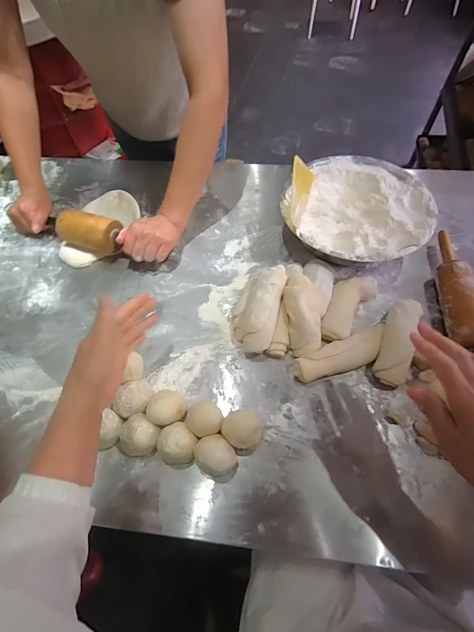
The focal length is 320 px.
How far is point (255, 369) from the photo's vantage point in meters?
0.531

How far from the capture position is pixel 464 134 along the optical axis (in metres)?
1.434

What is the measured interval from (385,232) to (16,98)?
77.3 cm

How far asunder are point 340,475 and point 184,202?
0.551m

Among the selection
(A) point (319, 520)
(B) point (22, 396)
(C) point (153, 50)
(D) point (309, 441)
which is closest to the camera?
(A) point (319, 520)

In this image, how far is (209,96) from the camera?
0.558m

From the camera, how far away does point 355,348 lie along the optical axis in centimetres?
52.6

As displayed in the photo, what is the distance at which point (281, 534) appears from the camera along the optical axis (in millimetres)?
408

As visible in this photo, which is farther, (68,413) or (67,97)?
(67,97)

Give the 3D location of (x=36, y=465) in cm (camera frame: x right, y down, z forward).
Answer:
(-19.7, 14.8, 30.3)

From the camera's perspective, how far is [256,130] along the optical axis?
2.422m

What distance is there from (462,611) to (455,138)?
1739 millimetres

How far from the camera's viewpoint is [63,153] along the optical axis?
5.938 feet

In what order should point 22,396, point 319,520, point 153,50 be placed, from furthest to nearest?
point 153,50, point 22,396, point 319,520

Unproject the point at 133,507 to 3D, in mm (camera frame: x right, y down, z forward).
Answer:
(-144, 268, 428)

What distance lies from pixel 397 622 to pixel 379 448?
0.225 metres

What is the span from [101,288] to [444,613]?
73.6cm

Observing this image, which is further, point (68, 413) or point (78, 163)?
point (78, 163)

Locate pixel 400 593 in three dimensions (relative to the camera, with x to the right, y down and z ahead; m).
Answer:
(0.227, 0.385, 0.428)

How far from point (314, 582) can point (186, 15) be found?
859mm

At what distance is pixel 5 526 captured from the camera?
26.1 centimetres

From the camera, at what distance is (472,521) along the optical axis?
0.413 meters

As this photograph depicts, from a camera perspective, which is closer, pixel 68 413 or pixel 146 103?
pixel 68 413
